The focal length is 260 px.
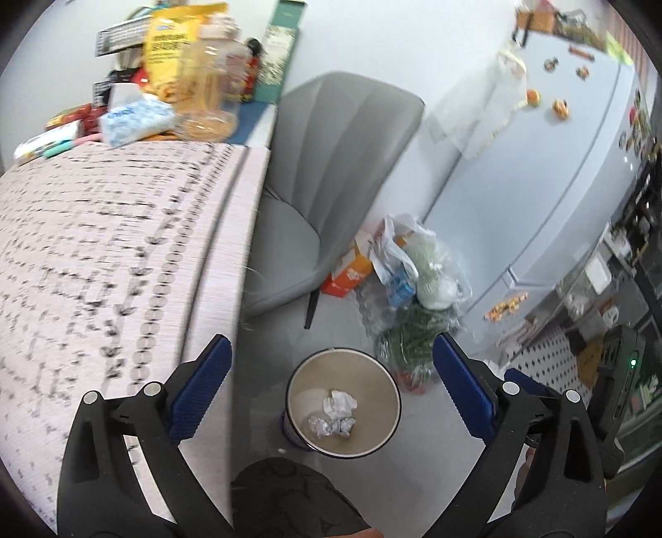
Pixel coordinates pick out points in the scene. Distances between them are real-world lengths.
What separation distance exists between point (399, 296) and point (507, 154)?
25.44 inches

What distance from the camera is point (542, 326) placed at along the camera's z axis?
1.04m

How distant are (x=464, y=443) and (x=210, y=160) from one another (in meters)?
1.32

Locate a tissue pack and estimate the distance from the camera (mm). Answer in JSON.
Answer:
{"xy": [135, 120], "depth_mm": 285}

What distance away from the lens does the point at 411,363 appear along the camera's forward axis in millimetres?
853

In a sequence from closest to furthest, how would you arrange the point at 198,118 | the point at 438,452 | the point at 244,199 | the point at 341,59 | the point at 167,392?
the point at 167,392 < the point at 244,199 < the point at 198,118 < the point at 341,59 < the point at 438,452

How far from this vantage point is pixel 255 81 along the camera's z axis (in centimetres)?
57.2

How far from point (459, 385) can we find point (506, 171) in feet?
2.87

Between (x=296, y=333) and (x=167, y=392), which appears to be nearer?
(x=167, y=392)

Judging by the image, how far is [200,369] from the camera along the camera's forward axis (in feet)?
0.26

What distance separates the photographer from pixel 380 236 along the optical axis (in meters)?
1.00

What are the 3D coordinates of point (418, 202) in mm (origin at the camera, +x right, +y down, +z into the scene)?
(398, -281, 1077)

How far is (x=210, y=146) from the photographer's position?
34.8 cm

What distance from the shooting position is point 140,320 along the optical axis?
5.74 inches

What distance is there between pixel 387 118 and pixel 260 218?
444 mm

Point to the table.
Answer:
(104, 265)

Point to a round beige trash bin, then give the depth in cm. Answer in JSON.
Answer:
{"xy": [383, 379], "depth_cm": 52.7}

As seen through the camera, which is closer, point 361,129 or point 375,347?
point 361,129

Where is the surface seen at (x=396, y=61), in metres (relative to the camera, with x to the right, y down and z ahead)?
(0.218, -0.678, 0.623)

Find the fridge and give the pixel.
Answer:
(550,165)

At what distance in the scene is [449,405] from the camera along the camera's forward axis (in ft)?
3.08

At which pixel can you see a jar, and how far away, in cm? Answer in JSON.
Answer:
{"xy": [211, 95], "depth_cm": 31.5}
